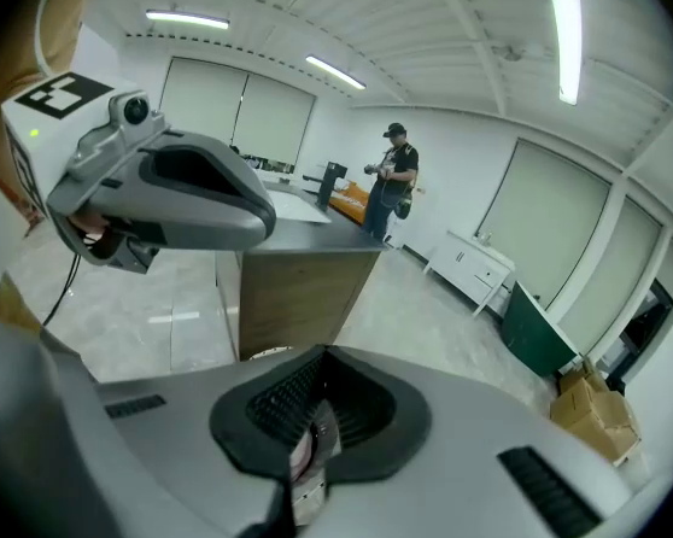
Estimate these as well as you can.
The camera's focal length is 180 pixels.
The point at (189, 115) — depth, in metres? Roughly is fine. It's about 2.54 metres away.
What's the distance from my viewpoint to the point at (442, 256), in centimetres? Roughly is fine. The point at (442, 256) sits about 243 centimetres away.
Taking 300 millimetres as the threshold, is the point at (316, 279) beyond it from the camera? Yes.
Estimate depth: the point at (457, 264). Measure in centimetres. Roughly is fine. It's roughly 226 centimetres from the lens.
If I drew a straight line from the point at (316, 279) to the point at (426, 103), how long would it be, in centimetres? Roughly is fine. Around 405 centimetres.
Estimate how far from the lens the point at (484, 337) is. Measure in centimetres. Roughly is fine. Approximately 173 centimetres.
